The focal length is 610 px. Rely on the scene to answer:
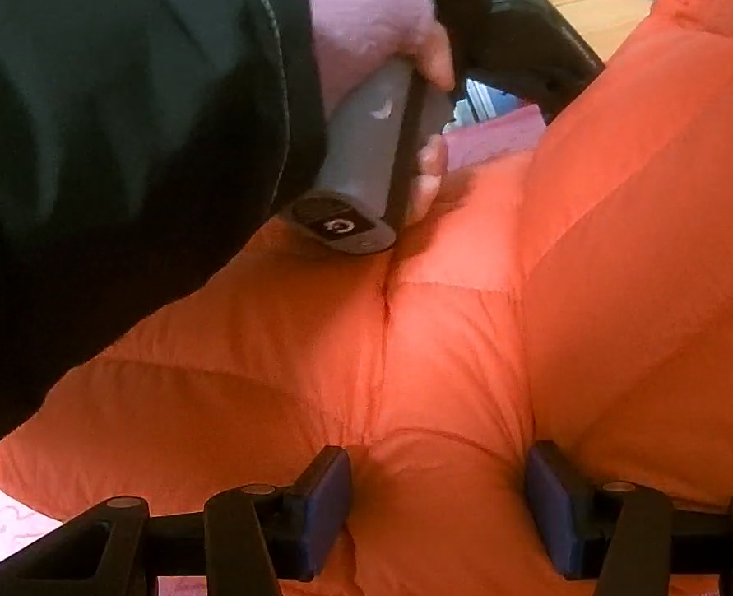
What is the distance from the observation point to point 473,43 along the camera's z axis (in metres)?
0.25

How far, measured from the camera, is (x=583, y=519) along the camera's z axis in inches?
3.57

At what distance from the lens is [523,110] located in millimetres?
458

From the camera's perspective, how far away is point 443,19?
22.5 centimetres

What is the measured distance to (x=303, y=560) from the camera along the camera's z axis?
0.09m

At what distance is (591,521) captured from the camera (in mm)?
90

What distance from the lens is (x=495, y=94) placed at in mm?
481

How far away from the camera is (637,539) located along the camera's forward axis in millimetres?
74
